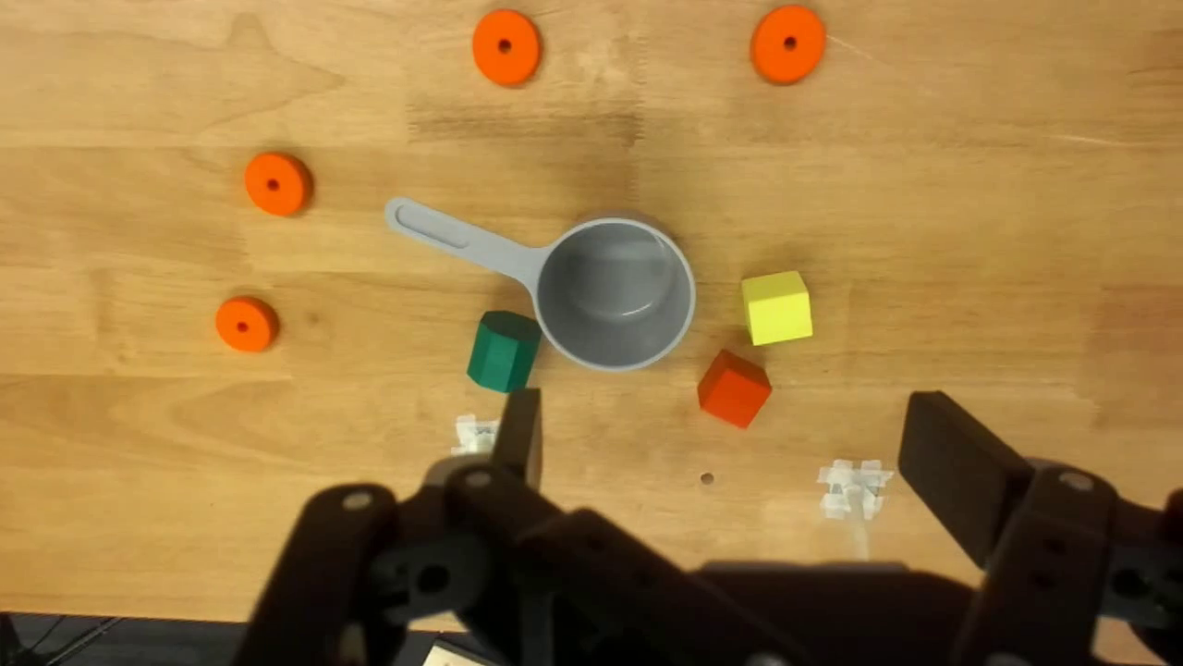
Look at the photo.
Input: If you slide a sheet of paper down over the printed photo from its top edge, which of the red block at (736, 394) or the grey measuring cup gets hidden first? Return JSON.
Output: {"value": "the grey measuring cup"}
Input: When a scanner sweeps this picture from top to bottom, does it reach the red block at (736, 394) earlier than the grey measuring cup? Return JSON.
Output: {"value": "no"}
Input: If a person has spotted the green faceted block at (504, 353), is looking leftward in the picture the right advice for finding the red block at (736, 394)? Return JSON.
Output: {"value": "no"}
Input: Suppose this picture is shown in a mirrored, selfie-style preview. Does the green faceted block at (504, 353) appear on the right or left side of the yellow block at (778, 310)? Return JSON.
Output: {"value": "right"}
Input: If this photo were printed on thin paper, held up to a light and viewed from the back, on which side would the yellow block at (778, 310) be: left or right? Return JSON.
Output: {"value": "left"}
